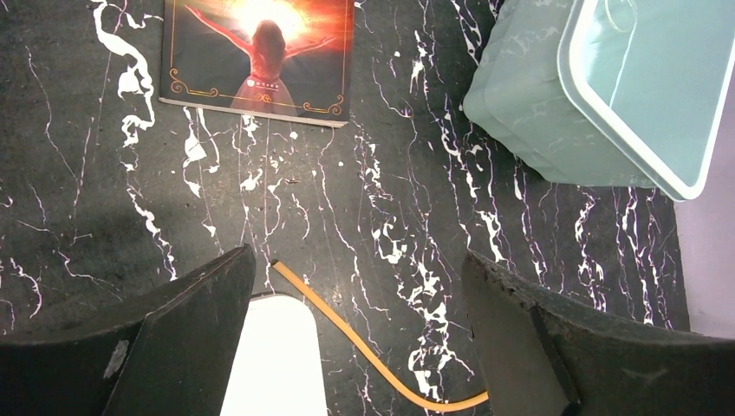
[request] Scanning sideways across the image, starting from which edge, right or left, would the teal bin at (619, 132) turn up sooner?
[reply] right
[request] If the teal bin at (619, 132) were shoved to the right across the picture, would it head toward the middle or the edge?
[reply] the edge
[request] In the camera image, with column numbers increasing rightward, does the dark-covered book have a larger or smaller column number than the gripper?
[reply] smaller
